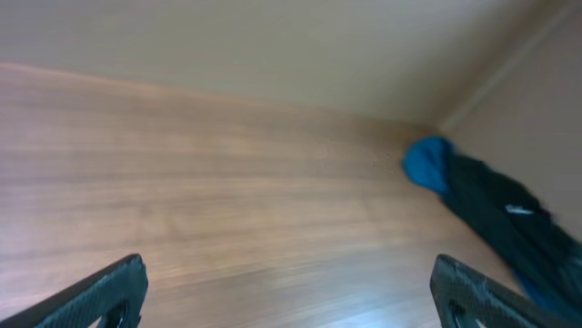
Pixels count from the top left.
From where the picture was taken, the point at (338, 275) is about 40.0 cm away.
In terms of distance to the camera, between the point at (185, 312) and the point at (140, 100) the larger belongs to the point at (140, 100).
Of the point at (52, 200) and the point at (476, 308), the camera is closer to the point at (476, 308).
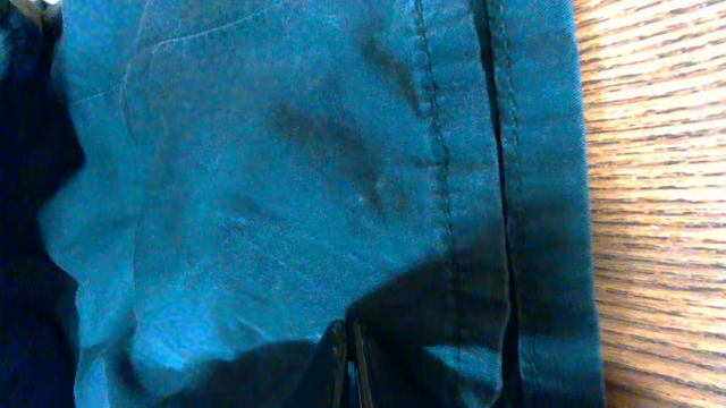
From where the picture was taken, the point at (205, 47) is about 11.9 cm away.
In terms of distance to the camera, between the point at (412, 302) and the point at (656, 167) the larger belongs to the point at (412, 302).
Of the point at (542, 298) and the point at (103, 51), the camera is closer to the point at (542, 298).
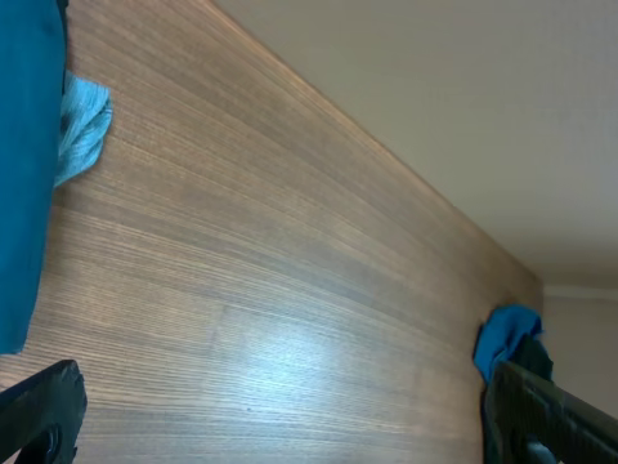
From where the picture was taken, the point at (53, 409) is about 8.1 cm away.
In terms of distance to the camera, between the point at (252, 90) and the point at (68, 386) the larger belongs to the point at (252, 90).
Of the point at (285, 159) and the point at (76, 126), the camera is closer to the point at (76, 126).
